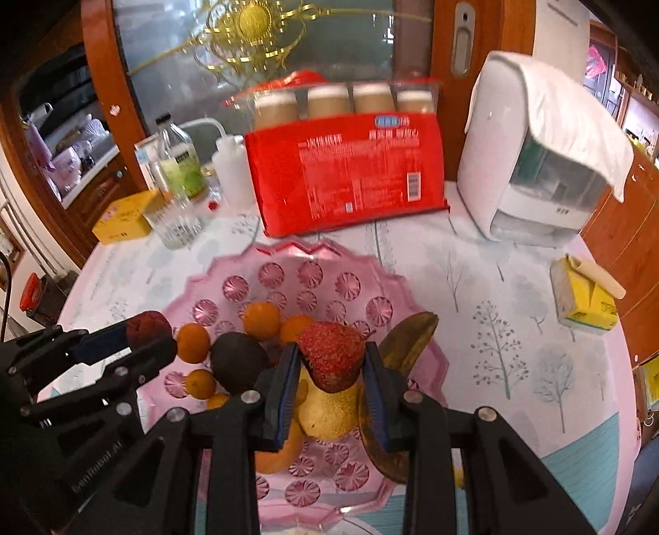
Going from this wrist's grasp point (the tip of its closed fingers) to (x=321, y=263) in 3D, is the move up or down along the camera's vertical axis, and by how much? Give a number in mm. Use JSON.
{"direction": "up", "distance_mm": 58}

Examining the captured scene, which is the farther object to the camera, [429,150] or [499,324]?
[429,150]

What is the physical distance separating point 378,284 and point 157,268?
1.159 ft

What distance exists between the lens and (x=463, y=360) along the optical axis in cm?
24.8

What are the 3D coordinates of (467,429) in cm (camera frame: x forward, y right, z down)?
(6.1, 4.4, 4.7)

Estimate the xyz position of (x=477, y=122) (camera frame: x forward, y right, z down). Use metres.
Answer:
(0.274, 0.222, -0.242)

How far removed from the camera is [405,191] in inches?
13.06

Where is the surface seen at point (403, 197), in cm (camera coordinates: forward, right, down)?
(33.6, 10.4, -12.3)

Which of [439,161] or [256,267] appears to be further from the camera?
[439,161]

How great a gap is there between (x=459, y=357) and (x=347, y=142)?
29.0 centimetres

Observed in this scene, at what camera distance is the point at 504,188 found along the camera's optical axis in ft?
0.84

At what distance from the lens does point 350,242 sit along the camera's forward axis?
0.36 metres

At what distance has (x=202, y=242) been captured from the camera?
374mm

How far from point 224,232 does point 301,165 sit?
180 millimetres

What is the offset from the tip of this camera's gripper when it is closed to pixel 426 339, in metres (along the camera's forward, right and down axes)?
(0.054, 0.074, 0.007)

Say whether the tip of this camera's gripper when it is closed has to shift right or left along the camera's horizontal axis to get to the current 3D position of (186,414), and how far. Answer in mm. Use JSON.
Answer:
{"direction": "left", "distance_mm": 48}

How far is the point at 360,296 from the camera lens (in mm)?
256

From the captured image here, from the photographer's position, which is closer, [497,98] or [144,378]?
[144,378]

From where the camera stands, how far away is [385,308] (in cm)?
24.0

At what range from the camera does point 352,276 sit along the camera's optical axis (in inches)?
10.17

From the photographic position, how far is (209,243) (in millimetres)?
370

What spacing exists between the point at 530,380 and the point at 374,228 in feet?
1.02

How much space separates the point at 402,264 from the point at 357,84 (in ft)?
0.84

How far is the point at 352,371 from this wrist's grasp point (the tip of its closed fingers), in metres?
0.03

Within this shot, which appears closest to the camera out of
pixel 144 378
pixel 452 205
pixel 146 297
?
pixel 144 378

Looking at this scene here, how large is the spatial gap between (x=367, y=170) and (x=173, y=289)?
12.69 inches

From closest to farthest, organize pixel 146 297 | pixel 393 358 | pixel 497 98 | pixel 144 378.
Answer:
1. pixel 144 378
2. pixel 393 358
3. pixel 497 98
4. pixel 146 297
